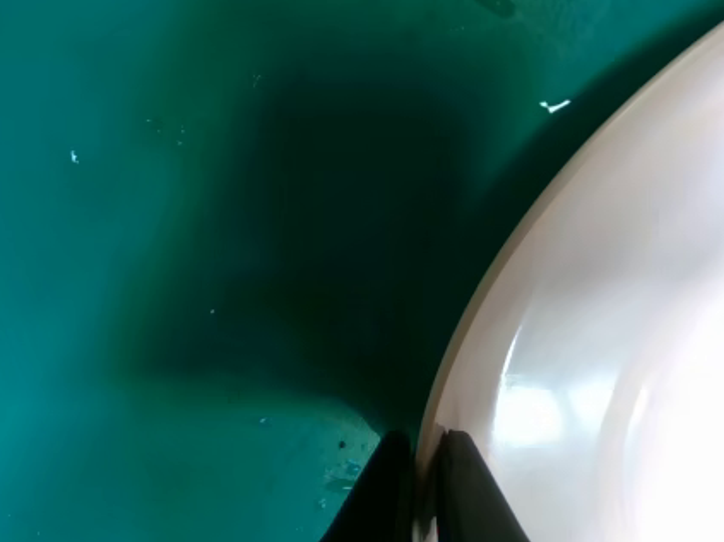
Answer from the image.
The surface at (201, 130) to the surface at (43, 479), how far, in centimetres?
7.5 centimetres
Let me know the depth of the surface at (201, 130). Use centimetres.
8.8 centimetres
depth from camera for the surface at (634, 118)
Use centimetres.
7.8 centimetres
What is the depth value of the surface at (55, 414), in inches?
4.2 inches
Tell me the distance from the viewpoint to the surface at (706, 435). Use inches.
3.8 inches
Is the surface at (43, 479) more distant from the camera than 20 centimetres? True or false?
false
